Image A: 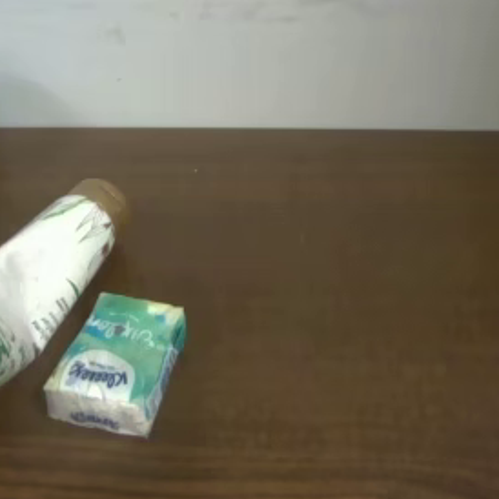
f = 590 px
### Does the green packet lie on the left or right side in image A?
left

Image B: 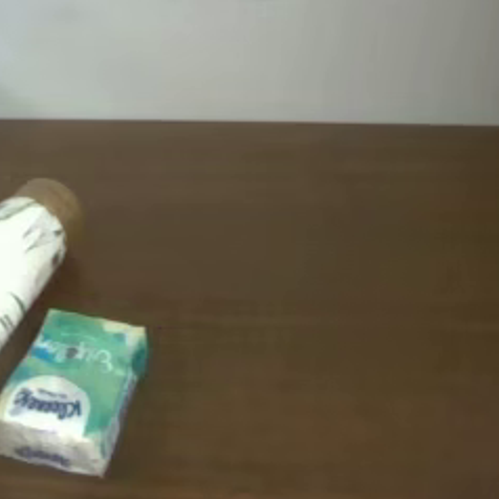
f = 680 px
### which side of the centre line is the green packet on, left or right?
left

